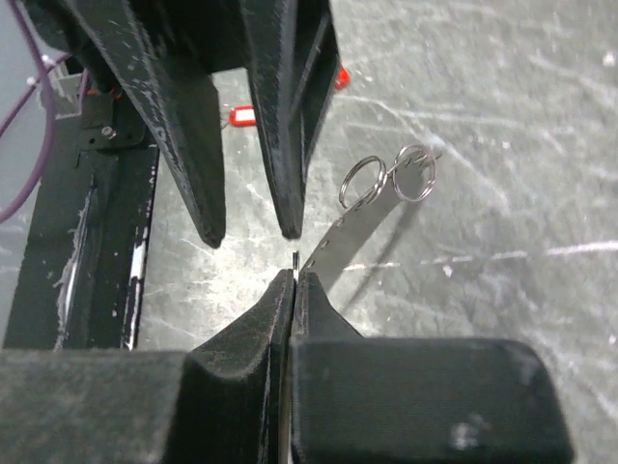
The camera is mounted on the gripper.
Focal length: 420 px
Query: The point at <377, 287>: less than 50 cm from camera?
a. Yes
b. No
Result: a
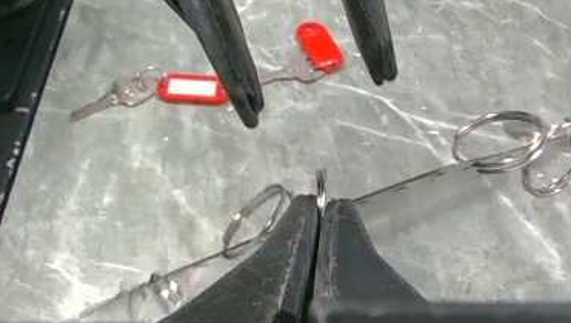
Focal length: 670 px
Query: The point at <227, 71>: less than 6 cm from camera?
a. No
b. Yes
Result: a
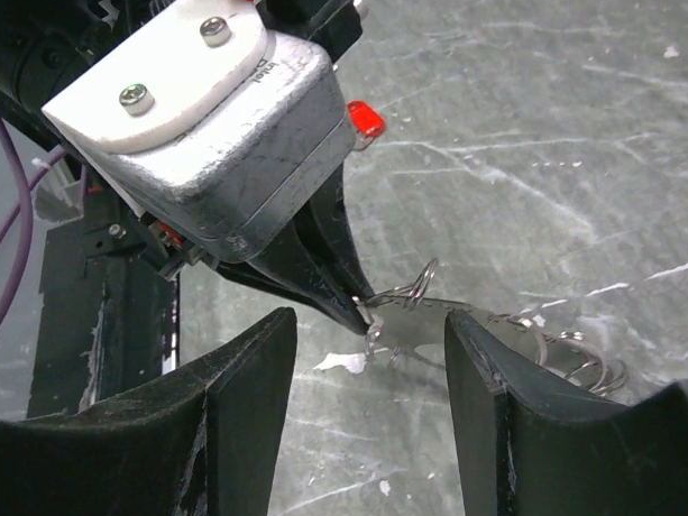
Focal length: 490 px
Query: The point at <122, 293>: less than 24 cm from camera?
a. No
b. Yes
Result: a
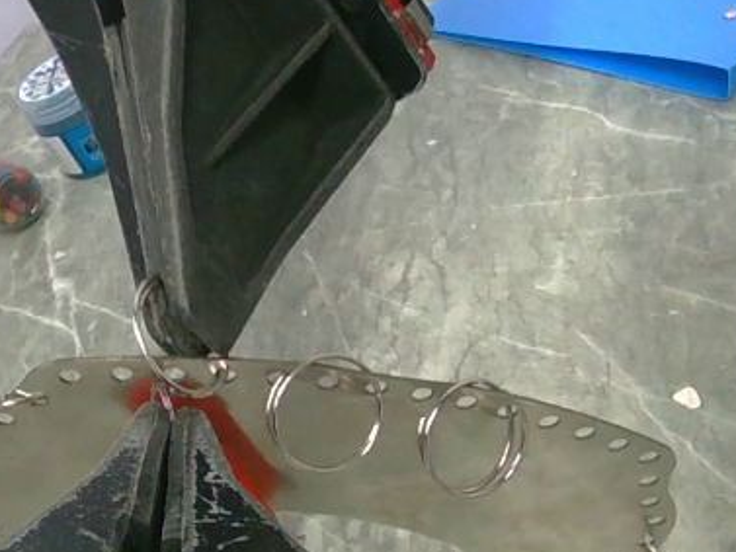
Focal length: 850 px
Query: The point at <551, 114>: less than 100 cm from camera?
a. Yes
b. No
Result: a
